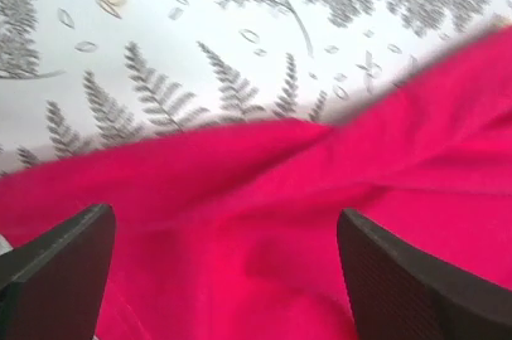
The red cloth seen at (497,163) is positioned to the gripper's right.
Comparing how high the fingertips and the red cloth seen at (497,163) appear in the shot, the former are lower.
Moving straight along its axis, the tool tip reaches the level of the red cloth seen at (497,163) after 9.2 cm.
